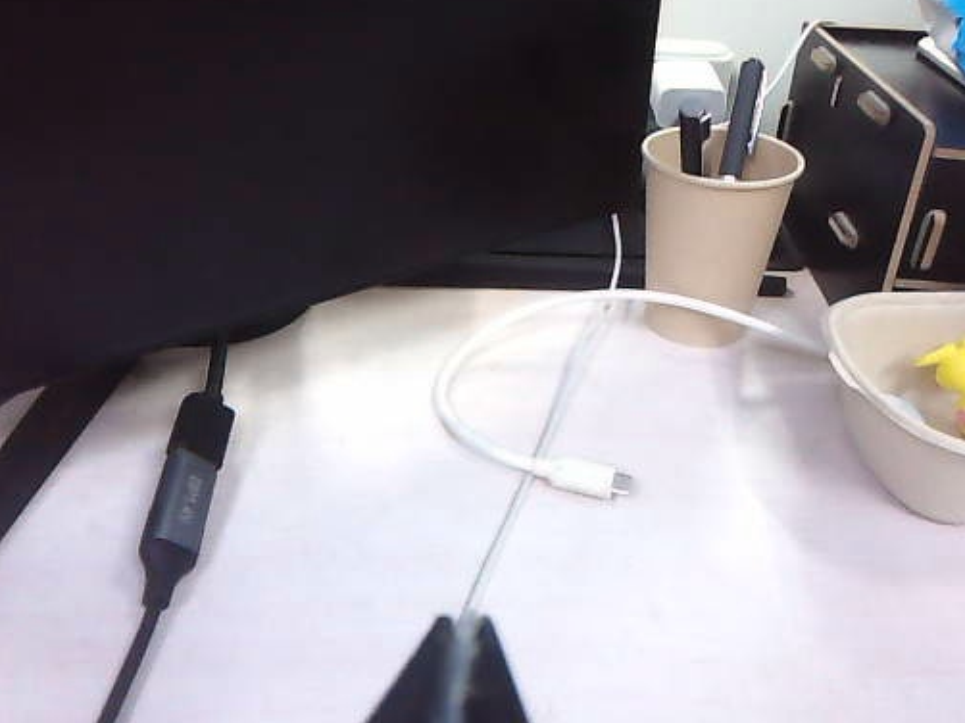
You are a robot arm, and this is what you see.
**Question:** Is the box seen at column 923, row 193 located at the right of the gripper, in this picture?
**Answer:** yes

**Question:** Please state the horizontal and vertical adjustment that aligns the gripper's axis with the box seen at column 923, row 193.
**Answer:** right by 17.0 centimeters, down by 6.8 centimeters

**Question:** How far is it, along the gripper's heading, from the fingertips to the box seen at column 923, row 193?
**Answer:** roughly 29.6 centimeters

